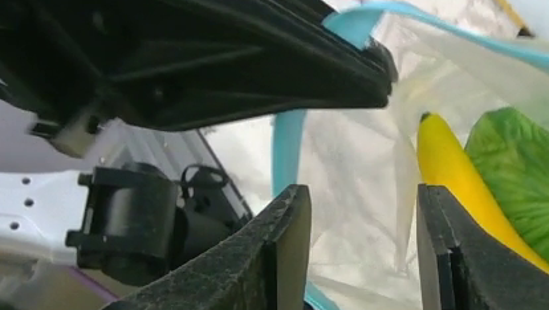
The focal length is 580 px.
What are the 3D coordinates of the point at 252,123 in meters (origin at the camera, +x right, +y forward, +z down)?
(-0.020, 0.615, -0.033)

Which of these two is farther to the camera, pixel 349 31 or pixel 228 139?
pixel 228 139

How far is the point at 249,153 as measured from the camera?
604 millimetres

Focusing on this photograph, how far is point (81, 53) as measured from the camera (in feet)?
0.559

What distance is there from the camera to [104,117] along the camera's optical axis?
0.630ft

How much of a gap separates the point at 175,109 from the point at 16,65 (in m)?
0.044

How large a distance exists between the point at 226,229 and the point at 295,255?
430 millimetres

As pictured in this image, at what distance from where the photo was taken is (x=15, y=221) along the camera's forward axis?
0.454 metres

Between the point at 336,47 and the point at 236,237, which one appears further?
the point at 336,47

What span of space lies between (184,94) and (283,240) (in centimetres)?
8.8

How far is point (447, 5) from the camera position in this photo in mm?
482

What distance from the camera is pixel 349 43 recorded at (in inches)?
6.16

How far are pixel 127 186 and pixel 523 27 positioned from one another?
324 millimetres

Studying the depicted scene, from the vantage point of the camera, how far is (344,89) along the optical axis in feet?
0.526

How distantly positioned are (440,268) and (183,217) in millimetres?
433

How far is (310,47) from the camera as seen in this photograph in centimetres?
15.2

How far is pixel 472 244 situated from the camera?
9.7 centimetres

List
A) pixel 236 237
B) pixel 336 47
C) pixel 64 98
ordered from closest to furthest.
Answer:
1. pixel 236 237
2. pixel 336 47
3. pixel 64 98

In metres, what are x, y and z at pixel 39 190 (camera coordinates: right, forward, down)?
(-0.169, 0.465, 0.025)

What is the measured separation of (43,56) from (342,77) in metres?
0.085

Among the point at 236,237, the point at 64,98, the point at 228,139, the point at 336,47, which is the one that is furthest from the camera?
the point at 228,139

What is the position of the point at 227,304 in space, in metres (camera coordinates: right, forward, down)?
(-0.006, 0.080, 0.020)

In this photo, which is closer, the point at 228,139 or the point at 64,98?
the point at 64,98
